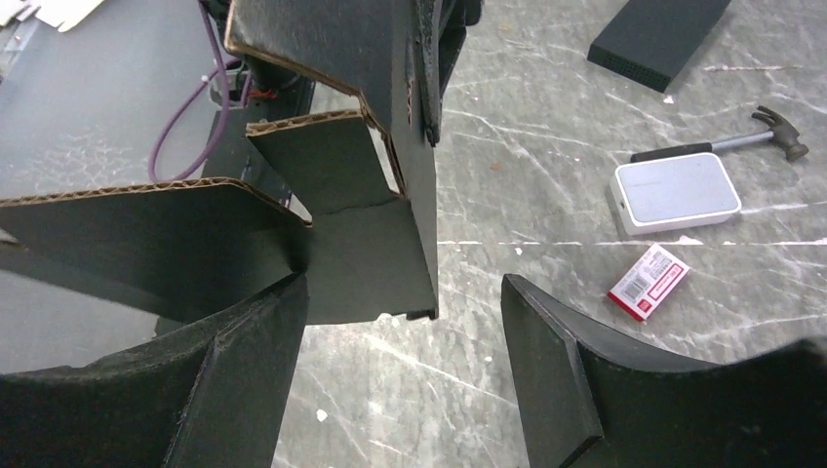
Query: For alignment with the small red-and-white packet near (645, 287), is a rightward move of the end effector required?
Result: yes
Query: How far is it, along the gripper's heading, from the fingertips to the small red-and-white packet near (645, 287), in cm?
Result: 12.8 cm
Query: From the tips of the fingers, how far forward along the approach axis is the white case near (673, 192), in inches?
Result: 8.5 in
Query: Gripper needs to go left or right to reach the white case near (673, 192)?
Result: right
